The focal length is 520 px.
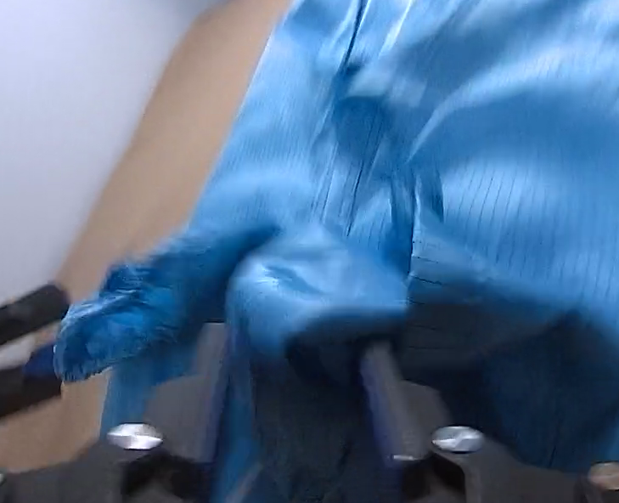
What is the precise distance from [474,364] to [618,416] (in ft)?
0.145

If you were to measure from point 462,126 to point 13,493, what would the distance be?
0.661ft

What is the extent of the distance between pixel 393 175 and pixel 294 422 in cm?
12.5

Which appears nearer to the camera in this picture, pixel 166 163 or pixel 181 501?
pixel 181 501

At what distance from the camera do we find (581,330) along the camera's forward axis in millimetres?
129

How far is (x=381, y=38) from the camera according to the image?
28.2 centimetres

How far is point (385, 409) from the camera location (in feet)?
0.313

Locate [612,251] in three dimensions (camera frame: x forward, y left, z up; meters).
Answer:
(0.142, -0.093, -0.002)

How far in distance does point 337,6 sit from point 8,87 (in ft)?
1.499

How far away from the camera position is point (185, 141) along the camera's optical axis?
17.52 inches

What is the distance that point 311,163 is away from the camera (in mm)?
273

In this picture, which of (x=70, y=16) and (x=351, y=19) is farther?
(x=70, y=16)

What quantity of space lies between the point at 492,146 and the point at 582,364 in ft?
0.325

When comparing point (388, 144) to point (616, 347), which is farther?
point (388, 144)

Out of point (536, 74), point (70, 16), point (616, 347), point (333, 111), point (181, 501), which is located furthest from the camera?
point (70, 16)

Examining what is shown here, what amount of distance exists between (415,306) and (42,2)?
0.682m

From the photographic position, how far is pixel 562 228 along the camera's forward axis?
0.160 metres

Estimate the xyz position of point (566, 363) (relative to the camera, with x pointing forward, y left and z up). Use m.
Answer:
(0.130, -0.070, -0.032)

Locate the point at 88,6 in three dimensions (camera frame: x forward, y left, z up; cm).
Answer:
(62.4, 30.4, 33.4)

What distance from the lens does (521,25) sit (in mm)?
210

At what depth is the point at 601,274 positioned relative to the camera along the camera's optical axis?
0.141 meters

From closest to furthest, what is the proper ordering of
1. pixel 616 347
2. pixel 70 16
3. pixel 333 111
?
pixel 616 347 → pixel 333 111 → pixel 70 16

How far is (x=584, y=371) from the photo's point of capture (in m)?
0.126
